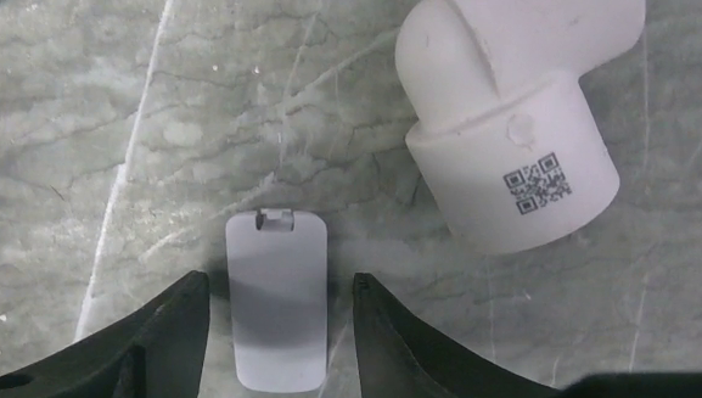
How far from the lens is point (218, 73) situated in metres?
0.133

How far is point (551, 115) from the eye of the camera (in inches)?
4.14

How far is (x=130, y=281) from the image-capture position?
0.149m

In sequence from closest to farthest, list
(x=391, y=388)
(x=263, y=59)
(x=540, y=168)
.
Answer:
1. (x=391, y=388)
2. (x=540, y=168)
3. (x=263, y=59)

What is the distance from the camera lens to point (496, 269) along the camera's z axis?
0.154 m

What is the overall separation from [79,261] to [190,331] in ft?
0.168

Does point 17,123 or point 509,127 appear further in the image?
point 17,123

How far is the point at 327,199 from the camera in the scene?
145 mm

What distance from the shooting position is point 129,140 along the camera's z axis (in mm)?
136

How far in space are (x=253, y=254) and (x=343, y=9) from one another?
0.069 m

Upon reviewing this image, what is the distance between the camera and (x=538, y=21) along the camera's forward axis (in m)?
0.101

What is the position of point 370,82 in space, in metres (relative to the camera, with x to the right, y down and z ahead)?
(0.004, -0.029, 0.136)

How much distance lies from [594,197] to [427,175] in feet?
0.110

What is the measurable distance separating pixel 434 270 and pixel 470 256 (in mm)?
11

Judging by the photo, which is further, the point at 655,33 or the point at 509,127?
the point at 655,33

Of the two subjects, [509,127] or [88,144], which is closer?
[509,127]

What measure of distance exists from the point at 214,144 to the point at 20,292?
7.7 centimetres

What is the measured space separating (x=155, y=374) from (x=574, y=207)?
0.086m

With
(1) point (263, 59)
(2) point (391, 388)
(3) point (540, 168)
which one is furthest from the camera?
(1) point (263, 59)

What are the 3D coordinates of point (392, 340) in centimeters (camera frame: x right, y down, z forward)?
(0.7, 2.5, 9.3)

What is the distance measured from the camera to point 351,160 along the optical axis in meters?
0.142

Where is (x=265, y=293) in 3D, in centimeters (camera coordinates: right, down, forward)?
(-2.5, 2.7, 15.0)

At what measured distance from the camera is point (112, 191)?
0.460 ft
